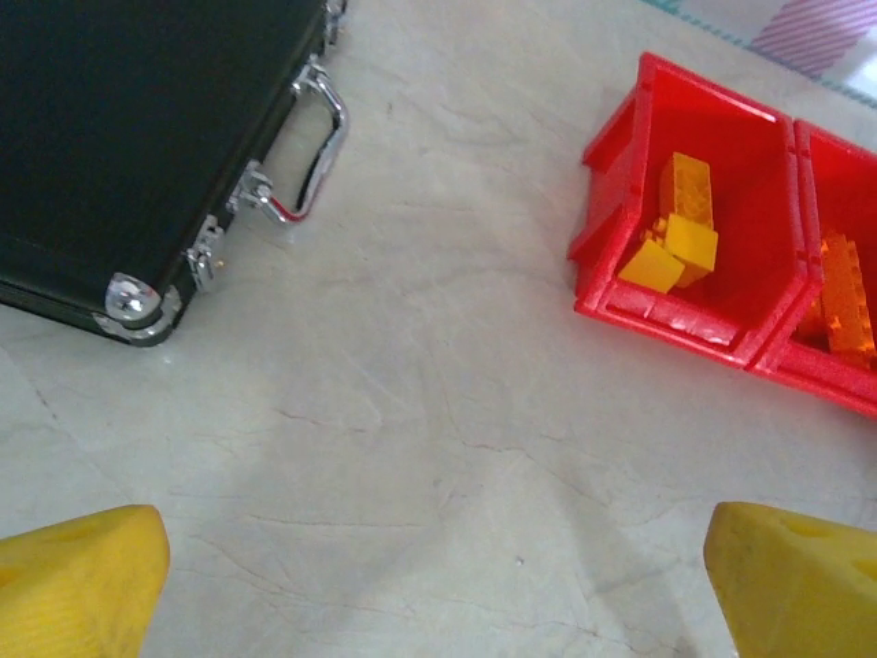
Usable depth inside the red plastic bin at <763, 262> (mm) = 75
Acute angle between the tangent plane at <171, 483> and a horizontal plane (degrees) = 0
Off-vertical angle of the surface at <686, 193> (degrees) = 88
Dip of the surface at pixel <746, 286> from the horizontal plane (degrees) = 89
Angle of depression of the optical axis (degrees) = 62
